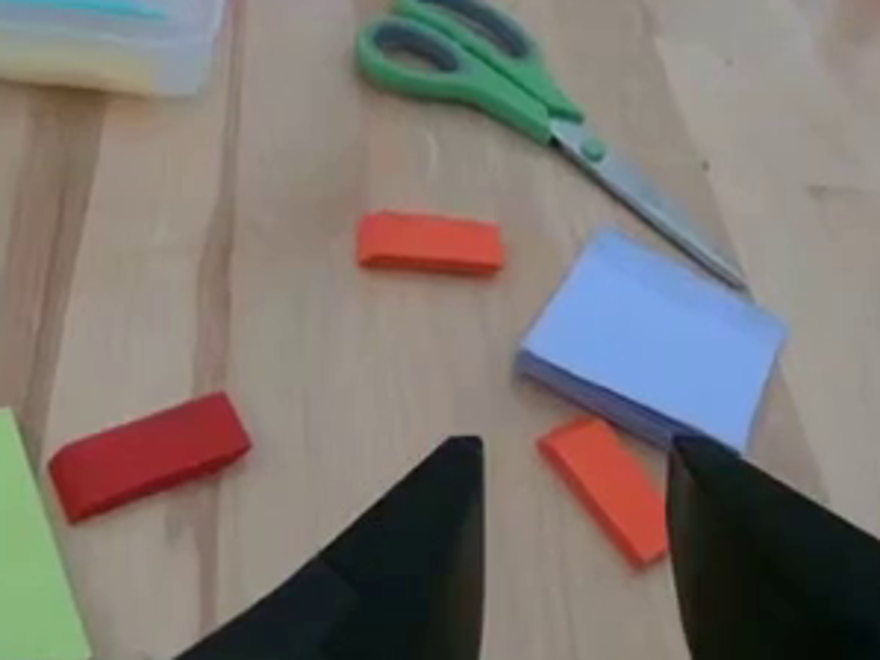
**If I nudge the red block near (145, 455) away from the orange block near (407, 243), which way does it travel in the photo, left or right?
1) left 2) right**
1)

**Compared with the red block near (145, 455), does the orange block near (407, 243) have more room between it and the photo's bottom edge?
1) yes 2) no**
1)

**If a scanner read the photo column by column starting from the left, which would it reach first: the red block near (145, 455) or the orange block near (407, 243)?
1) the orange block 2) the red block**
2)

